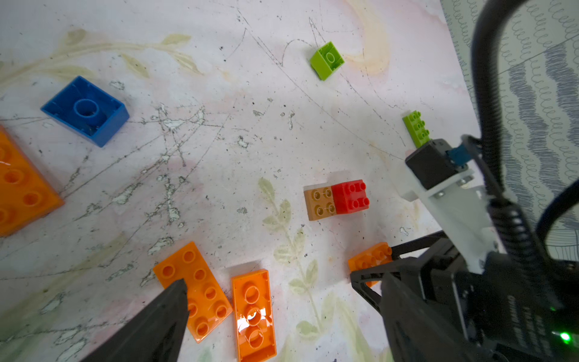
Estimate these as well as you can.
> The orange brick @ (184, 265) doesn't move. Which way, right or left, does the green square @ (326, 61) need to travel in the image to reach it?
Left.
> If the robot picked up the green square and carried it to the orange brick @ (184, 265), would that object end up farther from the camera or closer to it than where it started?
Closer.
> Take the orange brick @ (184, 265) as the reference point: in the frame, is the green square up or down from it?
Up.
